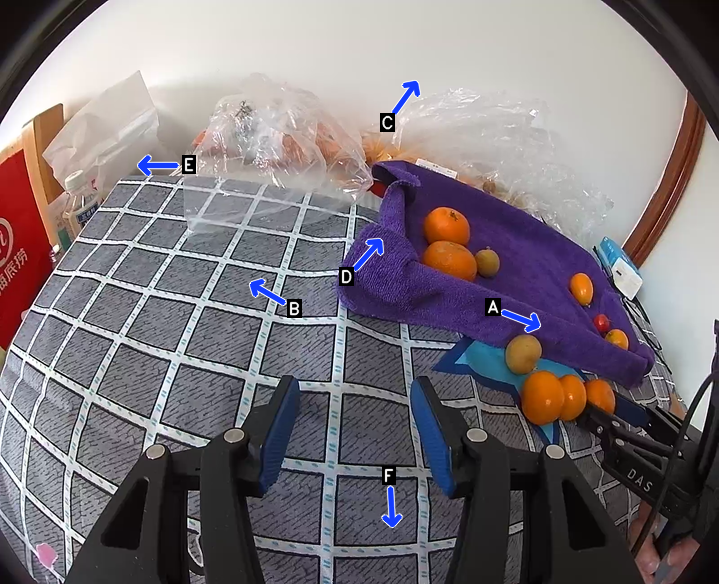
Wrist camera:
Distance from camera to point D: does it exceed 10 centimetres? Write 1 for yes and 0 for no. 1
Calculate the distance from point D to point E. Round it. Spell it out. Forty centimetres
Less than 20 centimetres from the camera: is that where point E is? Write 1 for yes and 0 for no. 0
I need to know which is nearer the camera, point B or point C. Point B
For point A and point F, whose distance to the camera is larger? Point A
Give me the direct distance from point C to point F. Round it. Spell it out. Forty-nine centimetres
